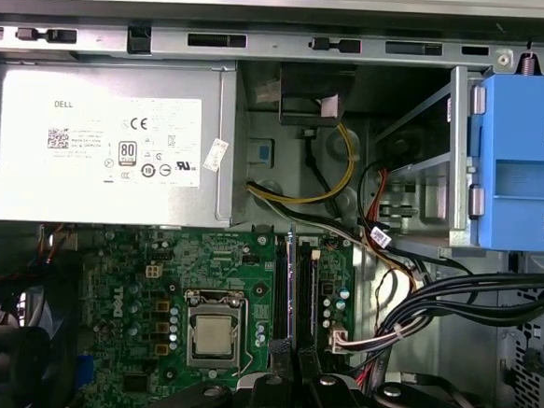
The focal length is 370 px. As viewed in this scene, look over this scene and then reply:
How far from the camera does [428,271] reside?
0.281 m

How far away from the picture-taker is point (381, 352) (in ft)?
0.852

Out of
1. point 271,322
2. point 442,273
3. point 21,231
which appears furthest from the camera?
point 271,322

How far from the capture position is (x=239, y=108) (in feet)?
0.668

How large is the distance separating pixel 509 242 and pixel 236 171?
0.441 ft

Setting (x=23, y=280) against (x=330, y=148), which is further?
(x=330, y=148)

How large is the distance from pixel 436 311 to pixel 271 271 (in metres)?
0.133

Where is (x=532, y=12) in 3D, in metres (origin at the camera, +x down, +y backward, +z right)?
(-0.085, -0.165, 0.116)

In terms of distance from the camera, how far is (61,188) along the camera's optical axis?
17.8 centimetres

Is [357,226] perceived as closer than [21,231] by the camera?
No

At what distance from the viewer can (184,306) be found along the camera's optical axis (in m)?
0.314

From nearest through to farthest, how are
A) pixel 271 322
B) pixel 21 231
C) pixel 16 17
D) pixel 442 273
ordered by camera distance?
pixel 16 17, pixel 21 231, pixel 442 273, pixel 271 322

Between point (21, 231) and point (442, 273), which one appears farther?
point (442, 273)

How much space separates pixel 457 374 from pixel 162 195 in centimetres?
31.6

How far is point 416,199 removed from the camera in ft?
1.076

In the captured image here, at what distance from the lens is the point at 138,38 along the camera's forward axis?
172mm

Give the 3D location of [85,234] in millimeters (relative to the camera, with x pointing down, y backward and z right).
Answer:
(26, -305, -155)

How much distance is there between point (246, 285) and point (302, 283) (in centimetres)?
4.8

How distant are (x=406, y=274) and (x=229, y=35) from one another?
0.236 m

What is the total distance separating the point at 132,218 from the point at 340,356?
0.209 metres

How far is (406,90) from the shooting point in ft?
0.739

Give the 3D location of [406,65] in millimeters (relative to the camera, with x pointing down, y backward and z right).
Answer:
(-66, -177, 64)

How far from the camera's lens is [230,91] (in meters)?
0.181
